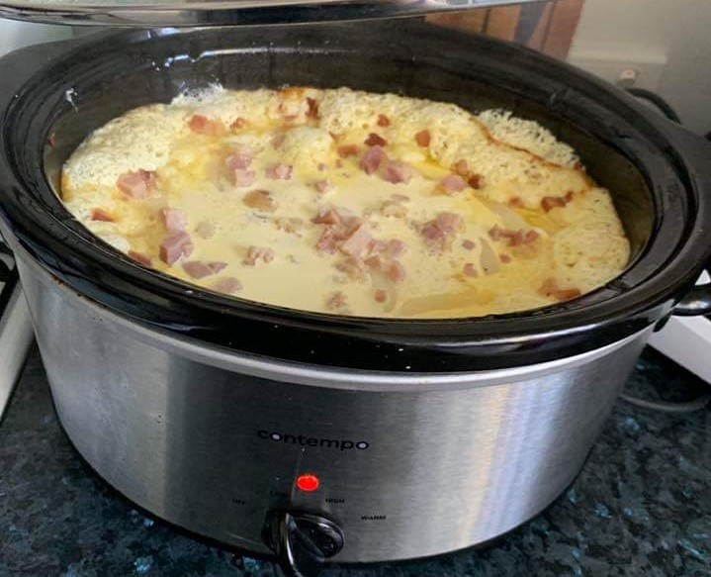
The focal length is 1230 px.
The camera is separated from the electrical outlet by 966 mm.
